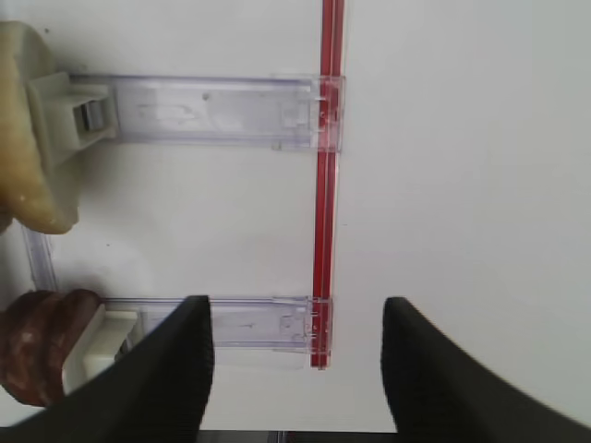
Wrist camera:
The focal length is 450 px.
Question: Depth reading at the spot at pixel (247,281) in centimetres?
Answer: 27.2

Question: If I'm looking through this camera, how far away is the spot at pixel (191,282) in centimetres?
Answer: 27.2

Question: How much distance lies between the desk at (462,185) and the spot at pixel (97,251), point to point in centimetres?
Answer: 21.1

